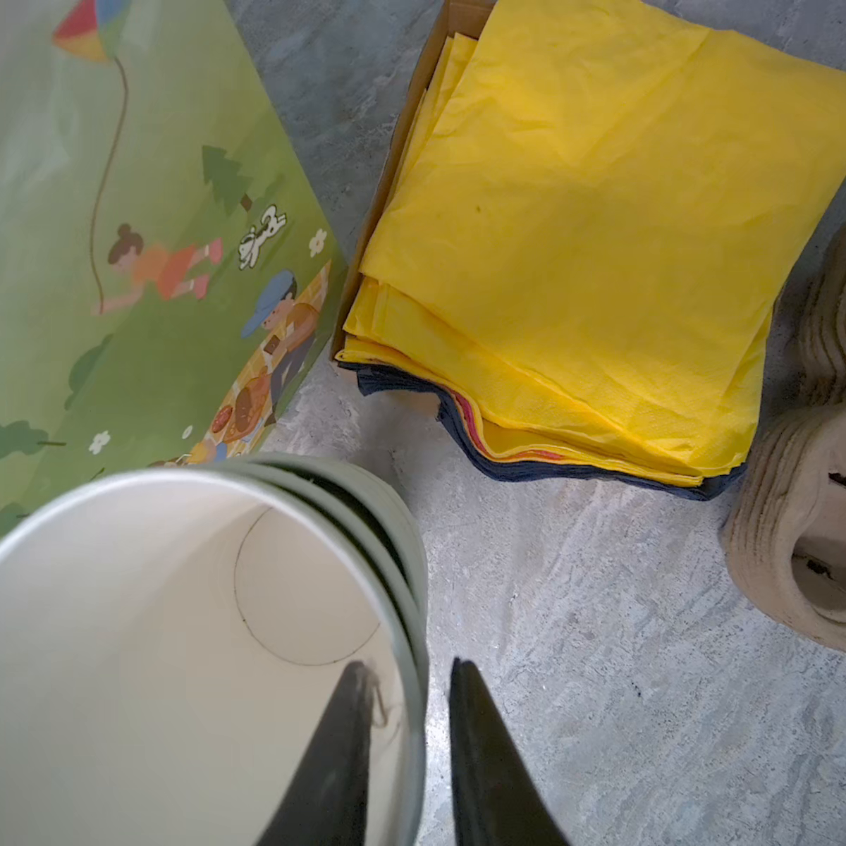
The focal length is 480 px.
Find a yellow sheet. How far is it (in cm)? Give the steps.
Pixel: (617, 186)
Edge pixels: (420, 150), (778, 289)
Apparent span = √((778 − 420)² + (289 − 150)²) = 384 px
Real span ≈ 19.8 cm
Distance = focal length × real span / apparent span = 480 × 19.8 / 384 = 24.8 cm
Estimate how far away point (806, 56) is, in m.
0.313
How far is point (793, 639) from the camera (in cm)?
28.5
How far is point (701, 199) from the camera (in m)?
0.253
